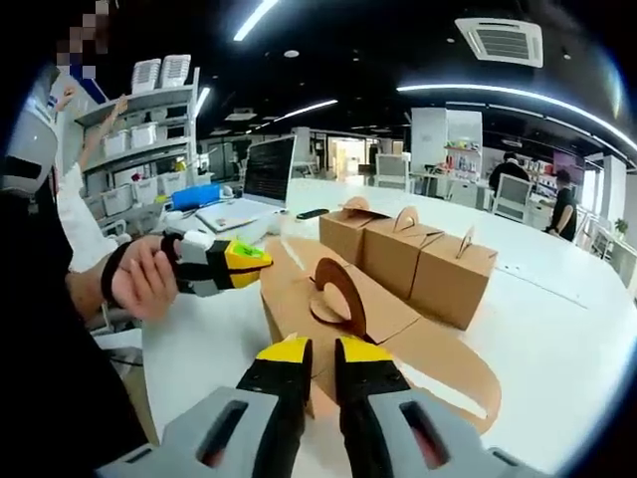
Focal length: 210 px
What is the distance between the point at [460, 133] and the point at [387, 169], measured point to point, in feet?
About 6.2 feet

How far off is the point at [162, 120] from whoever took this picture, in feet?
About 6.6 feet

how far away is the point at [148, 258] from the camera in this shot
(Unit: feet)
About 0.6 feet

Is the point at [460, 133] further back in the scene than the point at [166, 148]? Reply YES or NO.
YES

